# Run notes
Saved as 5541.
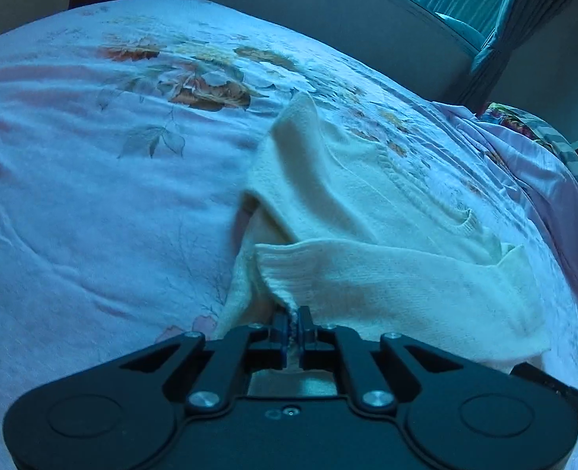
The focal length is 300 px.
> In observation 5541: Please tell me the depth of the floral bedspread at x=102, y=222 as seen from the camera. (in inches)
about 5.9 inches
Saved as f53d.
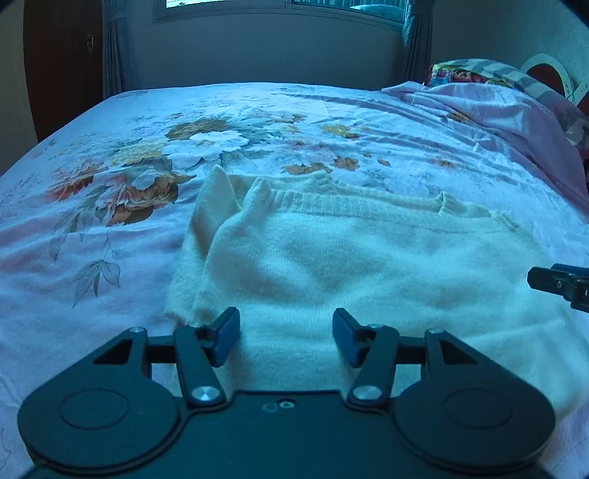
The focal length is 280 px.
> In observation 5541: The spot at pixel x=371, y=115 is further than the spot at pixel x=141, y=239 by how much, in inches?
about 12.5 inches
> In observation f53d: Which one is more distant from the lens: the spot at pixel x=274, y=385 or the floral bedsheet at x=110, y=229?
the floral bedsheet at x=110, y=229
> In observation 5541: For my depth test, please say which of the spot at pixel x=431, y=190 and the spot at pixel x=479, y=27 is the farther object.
the spot at pixel x=479, y=27
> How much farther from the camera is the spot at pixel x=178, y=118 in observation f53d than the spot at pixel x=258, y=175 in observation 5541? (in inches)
12.9 inches
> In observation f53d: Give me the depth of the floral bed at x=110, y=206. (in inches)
about 10.9 inches
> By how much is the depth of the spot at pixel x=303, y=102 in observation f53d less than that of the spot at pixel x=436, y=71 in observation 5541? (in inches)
32.4 inches
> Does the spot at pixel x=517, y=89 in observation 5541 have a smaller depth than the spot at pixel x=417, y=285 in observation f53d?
no
